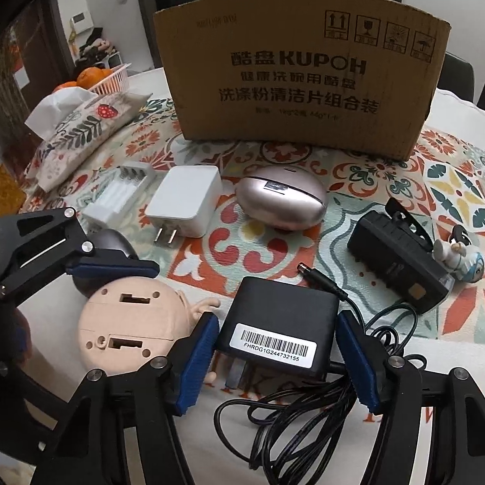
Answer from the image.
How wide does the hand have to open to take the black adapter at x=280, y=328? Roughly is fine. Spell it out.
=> Forty-nine millimetres
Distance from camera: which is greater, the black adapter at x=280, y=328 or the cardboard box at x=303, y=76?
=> The cardboard box
